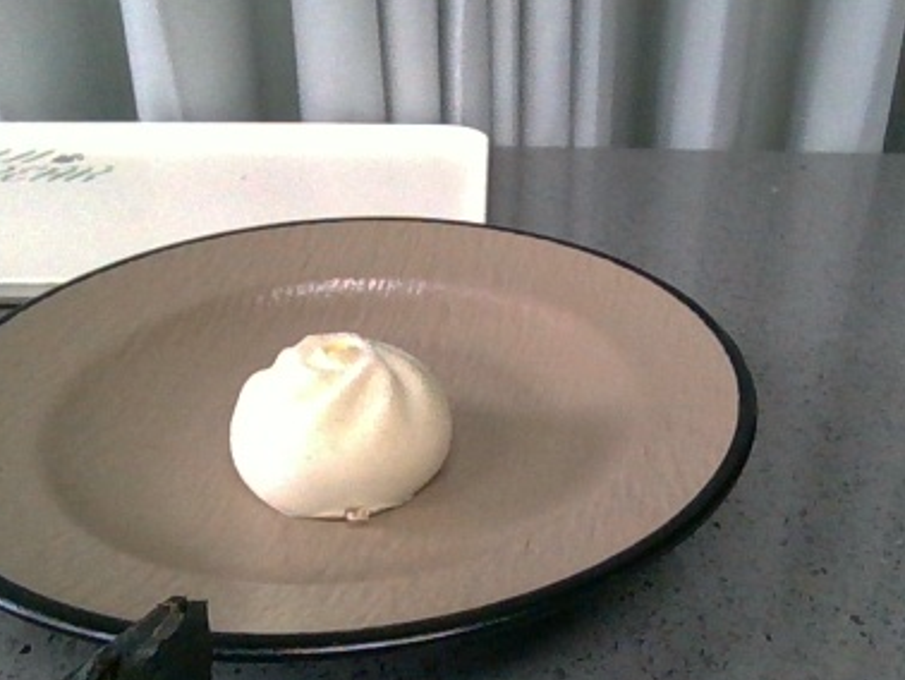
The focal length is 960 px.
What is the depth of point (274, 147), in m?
0.62
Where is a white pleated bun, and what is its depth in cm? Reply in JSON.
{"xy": [343, 429], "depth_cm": 23.6}
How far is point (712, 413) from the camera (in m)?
0.25
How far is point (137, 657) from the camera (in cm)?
8.5
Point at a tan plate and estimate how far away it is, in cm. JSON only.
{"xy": [594, 357], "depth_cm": 30.1}
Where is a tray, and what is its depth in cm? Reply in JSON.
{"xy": [22, 214], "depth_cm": 52.4}
